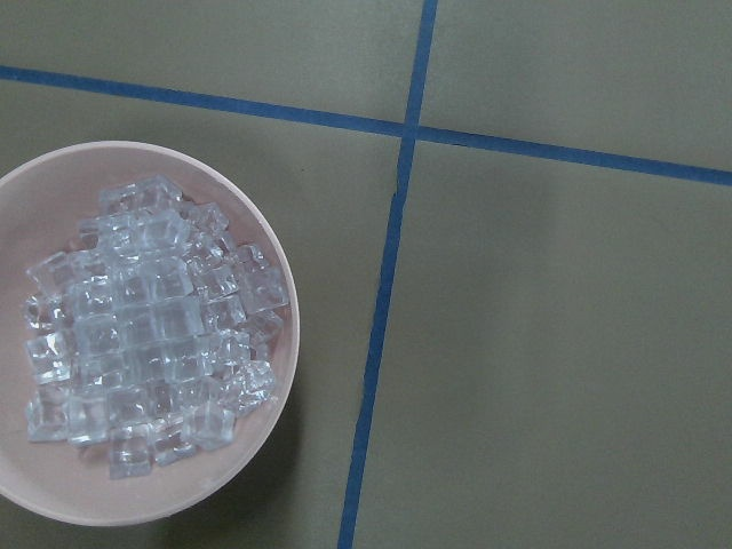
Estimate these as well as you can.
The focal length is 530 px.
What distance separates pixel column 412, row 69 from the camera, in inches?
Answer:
15.0
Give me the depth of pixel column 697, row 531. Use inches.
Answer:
14.2
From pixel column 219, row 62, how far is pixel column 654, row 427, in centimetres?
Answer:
40.1
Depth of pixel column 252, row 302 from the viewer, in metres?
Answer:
0.324
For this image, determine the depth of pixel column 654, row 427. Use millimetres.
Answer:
365
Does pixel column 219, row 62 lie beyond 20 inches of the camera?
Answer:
No.
